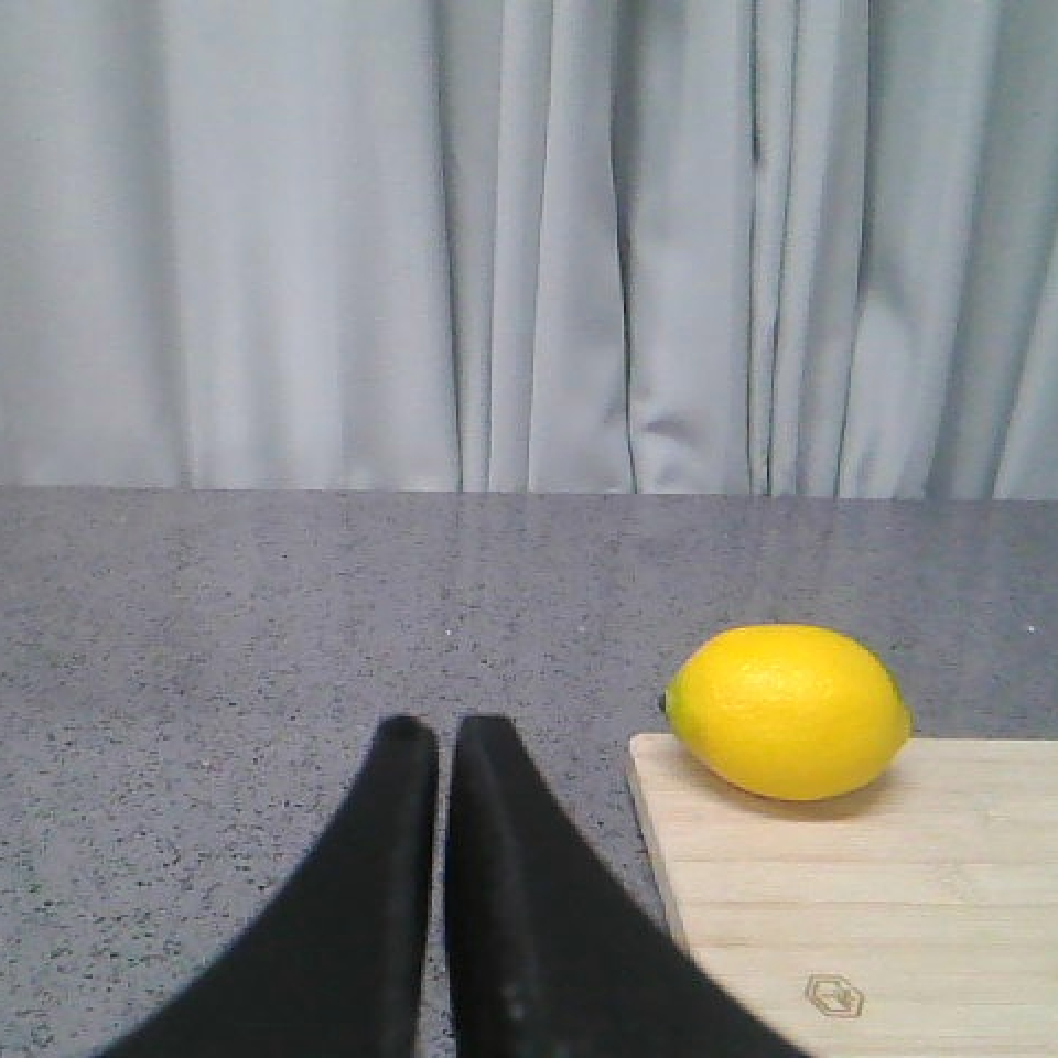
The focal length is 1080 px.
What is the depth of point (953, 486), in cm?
79.0
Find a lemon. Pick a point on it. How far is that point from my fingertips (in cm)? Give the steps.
Where the fingertips would meet: pixel (442, 793), depth ≈ 11.6 cm
Lemon: pixel (790, 708), depth ≈ 39.8 cm
Ahead = object depth - fingertip depth = 39.8 - 11.6 = 28.2 cm
Right of the fingertips ≈ 12.6 cm
Down from the fingertips ≈ 4.9 cm
Distance = √(ahead² + right² + down²) = √(28.2² + 12.6² + 4.9²) = 31.3 cm
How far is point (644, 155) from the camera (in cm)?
71.3
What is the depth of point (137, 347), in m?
0.728
